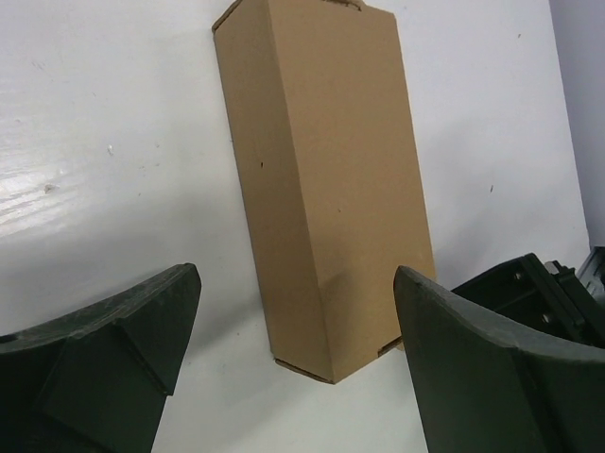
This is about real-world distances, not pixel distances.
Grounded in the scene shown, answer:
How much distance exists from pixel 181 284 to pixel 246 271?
0.226 feet

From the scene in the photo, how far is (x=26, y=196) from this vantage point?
0.455 feet

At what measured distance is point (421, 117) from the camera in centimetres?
30.5

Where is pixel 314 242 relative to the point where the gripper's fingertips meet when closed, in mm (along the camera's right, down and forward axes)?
(9, -10, 11)

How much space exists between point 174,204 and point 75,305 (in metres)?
0.059

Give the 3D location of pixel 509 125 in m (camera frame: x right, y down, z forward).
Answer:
(0.241, -0.119, 0.424)

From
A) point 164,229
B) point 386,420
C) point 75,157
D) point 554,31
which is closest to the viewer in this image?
point 75,157

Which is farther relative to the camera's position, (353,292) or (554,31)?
(554,31)

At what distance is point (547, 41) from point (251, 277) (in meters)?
0.593

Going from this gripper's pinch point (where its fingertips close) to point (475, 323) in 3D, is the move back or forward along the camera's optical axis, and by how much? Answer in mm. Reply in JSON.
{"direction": "back", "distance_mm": 64}

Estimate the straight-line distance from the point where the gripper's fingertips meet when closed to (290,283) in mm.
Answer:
29

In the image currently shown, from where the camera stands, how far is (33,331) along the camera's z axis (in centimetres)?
7.9

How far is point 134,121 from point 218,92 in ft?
0.154

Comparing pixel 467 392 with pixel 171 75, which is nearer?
pixel 467 392

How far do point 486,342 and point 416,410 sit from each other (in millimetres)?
247

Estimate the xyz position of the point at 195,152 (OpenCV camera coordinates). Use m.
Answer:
(-0.053, -0.037, 0.181)

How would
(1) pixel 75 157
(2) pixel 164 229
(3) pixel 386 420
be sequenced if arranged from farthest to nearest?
(3) pixel 386 420
(2) pixel 164 229
(1) pixel 75 157

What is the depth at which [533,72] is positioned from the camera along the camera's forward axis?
484mm

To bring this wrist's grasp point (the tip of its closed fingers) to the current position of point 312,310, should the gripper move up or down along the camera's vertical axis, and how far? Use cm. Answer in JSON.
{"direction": "down", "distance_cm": 2.1}

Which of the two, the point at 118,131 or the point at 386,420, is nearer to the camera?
the point at 118,131

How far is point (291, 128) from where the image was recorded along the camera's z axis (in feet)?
0.513

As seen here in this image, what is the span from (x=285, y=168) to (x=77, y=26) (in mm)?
103

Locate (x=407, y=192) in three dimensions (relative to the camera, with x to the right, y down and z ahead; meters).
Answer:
(0.058, -0.020, 0.203)

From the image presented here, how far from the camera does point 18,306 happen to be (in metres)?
0.136

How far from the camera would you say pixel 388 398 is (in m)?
0.262

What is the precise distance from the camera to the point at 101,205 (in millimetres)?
155

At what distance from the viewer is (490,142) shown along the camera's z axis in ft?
1.271
